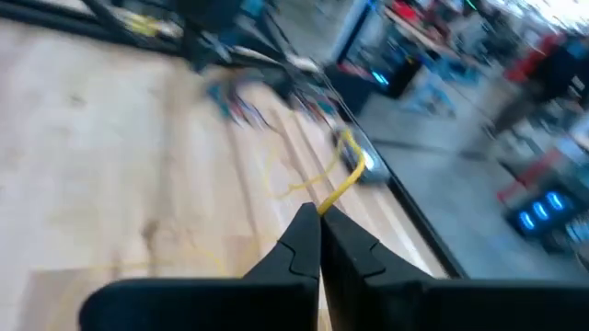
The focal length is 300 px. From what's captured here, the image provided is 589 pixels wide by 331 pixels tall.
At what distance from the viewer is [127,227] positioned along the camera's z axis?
1.112 ft

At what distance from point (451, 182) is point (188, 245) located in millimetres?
2649

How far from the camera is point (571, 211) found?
7.307 ft

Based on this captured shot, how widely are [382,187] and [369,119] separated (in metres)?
2.362

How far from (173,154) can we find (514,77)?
14.920ft

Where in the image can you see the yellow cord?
(330, 199)

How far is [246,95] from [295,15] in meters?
3.903

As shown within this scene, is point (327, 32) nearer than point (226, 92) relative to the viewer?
No

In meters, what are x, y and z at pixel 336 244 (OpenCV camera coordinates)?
(0.012, 0.021, 0.080)

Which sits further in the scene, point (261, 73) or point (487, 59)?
point (487, 59)

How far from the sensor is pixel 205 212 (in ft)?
1.297

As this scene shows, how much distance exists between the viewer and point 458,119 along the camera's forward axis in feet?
12.711

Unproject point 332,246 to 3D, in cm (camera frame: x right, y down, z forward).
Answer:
(1.1, 2.3, 8.5)

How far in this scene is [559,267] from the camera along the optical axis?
226.4 centimetres

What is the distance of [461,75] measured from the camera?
3.312 metres

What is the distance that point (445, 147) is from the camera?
3.043m

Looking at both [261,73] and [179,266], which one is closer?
[179,266]

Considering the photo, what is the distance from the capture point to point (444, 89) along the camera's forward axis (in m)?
3.707
